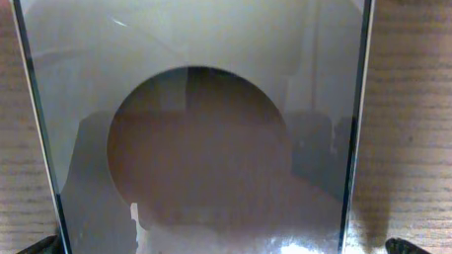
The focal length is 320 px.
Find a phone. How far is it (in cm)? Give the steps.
Position in the image: (196, 59)
Endpoints: (41, 141), (357, 141)
Apparent span = 357 − 41 = 316 px
Real span ≈ 7.7 cm
Depth = focal length × real span ÷ apparent span = 320 × 7.7 ÷ 316 = 7.8 cm
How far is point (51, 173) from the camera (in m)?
0.08
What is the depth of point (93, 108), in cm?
7.5
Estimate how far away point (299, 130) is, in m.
0.08
